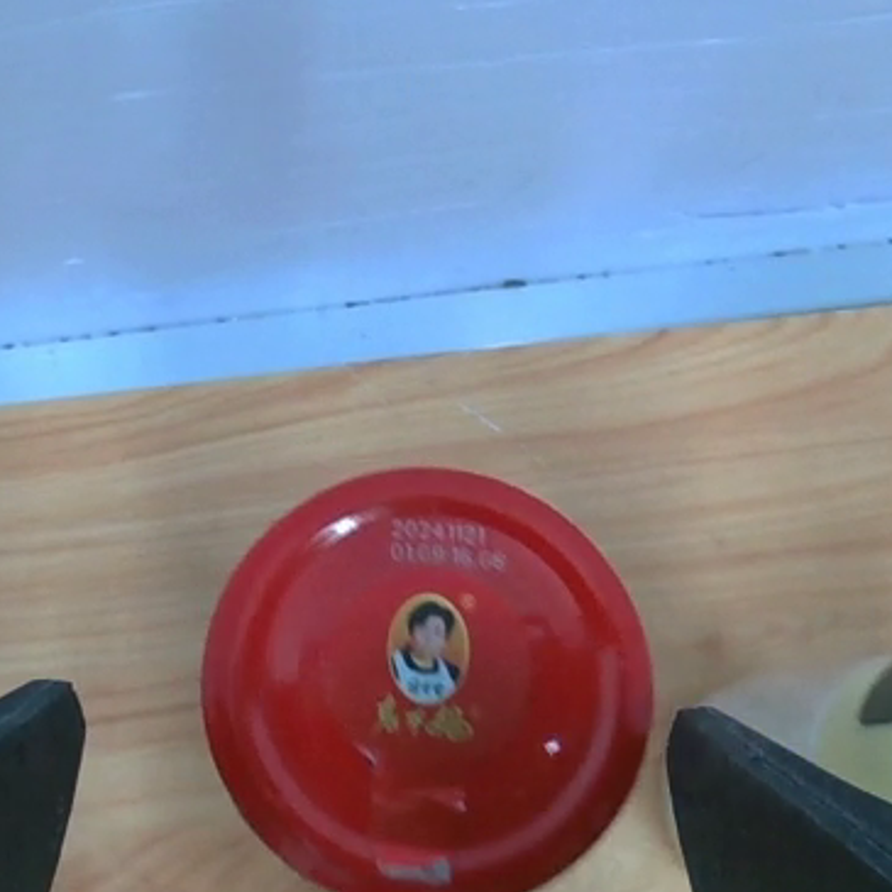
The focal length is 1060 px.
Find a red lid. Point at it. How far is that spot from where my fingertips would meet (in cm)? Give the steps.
Where the fingertips would meet: at (370, 719), depth: about 14.9 cm
Red lid: at (424, 675), depth: about 14.8 cm
Forward = object depth - fingertip depth = 14.8 - 14.9 = -0.1 cm
Right of the fingertips: about 0.7 cm
Down from the fingertips: about -0.6 cm
Straight-line distance = sqrt(forward^2 + right^2 + down^2) = sqrt((-0.1)^2 + 0.7^2 + (-0.6)^2) = 0.9 cm
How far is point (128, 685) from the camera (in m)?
0.28
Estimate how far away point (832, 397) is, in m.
0.32
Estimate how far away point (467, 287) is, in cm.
34.1
